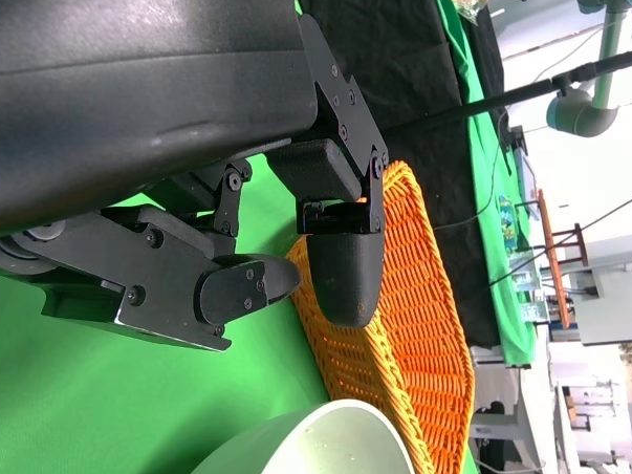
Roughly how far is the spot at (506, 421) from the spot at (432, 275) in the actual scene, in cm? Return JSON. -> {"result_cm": 104.1}
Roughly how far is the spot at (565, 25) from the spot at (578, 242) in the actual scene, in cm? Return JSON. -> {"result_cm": 87.5}
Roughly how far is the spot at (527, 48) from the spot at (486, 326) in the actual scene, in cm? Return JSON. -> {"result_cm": 115.4}
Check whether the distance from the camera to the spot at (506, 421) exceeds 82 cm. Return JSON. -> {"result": true}
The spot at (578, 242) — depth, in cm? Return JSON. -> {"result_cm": 111.4}
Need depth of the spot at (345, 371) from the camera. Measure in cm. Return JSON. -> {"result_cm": 33.9}
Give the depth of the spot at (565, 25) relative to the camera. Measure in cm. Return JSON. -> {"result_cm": 146.3}
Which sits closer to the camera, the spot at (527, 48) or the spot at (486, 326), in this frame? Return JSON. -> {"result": "spot at (486, 326)"}
